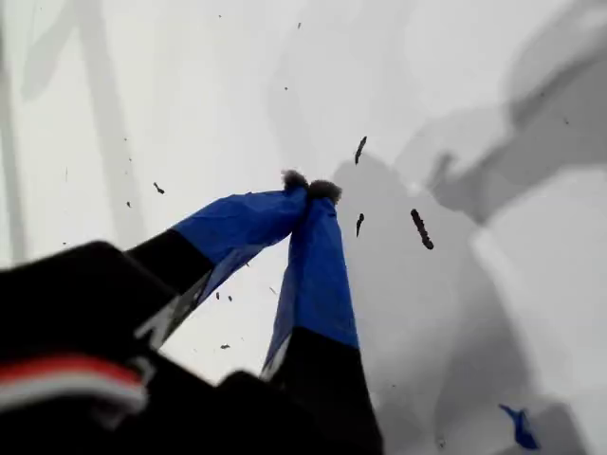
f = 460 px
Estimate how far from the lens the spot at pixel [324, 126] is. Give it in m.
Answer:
0.184 meters
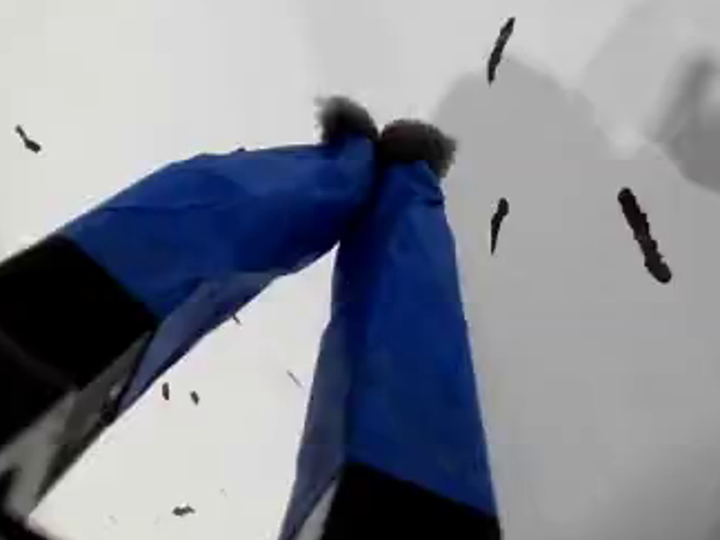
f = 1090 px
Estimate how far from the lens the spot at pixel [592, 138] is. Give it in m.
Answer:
0.167 meters
